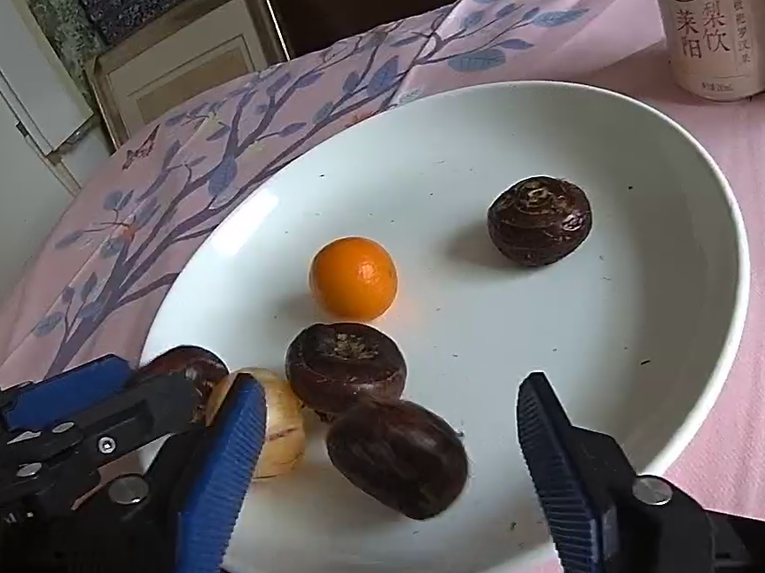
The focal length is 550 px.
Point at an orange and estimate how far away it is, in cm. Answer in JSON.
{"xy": [353, 277], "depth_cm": 21.6}
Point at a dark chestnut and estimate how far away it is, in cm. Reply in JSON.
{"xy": [397, 459], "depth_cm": 13.6}
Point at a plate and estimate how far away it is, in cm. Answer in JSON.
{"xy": [568, 140], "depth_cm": 25.3}
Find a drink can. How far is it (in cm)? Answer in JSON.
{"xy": [710, 7], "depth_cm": 21.4}
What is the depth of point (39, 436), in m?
0.12
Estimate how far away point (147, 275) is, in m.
0.36
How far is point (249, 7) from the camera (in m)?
1.10
